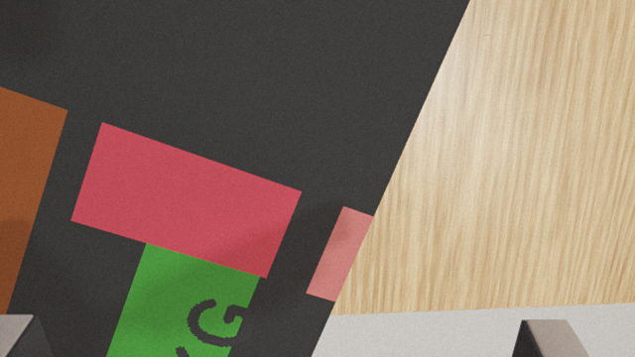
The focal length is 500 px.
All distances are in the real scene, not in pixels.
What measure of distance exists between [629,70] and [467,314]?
1142 mm

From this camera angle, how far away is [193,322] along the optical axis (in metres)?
0.191

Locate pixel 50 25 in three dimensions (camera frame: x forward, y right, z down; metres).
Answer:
(0.156, -0.084, -0.048)

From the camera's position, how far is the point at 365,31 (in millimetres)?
173

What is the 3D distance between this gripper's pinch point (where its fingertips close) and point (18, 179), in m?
0.112

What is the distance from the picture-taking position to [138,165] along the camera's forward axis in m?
0.172

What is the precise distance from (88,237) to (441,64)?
0.140 metres

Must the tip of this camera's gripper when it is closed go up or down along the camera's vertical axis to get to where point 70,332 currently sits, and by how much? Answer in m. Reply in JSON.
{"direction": "down", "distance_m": 0.020}

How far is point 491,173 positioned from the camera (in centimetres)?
19.6

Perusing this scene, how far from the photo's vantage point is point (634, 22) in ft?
0.620

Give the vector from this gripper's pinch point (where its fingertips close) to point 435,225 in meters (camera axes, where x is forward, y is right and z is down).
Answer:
(0.084, 0.055, -0.018)

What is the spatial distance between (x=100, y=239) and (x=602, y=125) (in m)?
0.196

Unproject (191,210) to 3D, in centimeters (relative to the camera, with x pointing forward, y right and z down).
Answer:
(17.9, -4.5, 1.2)

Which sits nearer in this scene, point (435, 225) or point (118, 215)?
point (118, 215)

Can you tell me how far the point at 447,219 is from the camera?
0.198 meters

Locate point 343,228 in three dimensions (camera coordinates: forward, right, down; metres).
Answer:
(0.191, 0.010, 0.019)

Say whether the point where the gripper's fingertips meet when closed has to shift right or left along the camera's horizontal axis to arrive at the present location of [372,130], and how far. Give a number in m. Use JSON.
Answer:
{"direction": "right", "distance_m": 0.029}

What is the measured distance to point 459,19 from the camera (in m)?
0.177

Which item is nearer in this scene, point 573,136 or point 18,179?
point 18,179

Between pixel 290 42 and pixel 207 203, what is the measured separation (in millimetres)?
64

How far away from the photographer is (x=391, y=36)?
0.175m

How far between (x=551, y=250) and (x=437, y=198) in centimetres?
5.8

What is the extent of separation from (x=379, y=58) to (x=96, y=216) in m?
0.113

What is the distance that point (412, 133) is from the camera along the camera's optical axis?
0.610 feet
